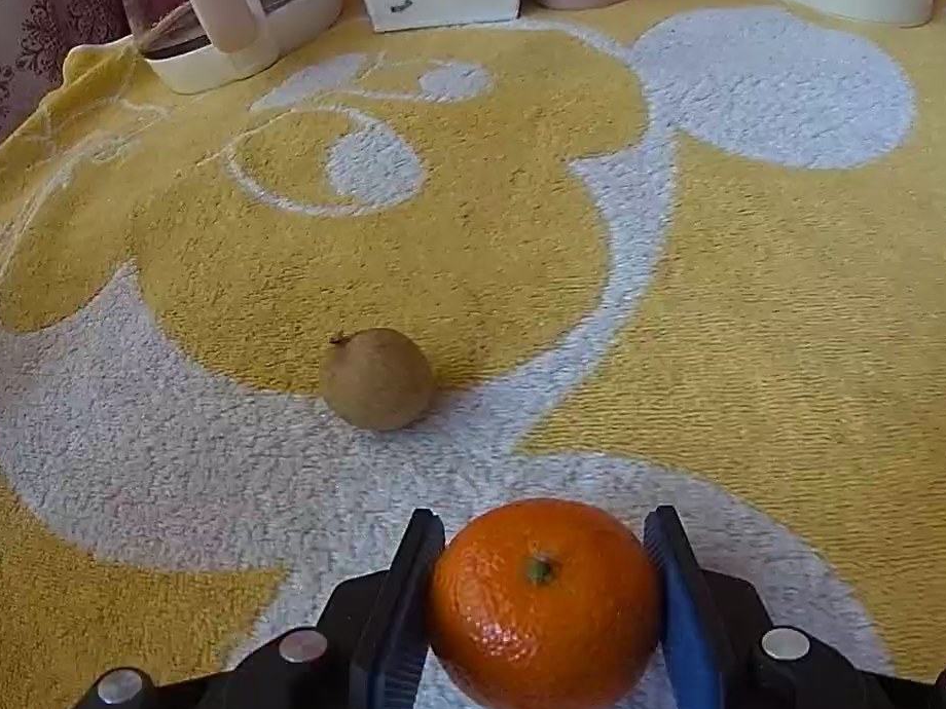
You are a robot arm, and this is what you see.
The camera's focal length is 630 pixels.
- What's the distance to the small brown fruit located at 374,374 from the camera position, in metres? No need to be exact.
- It's 0.15 m away.
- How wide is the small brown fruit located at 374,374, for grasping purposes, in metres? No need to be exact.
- Somewhere near 0.03 m.
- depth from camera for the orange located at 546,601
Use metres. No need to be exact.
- The orange located at 546,601 sits about 0.09 m away.
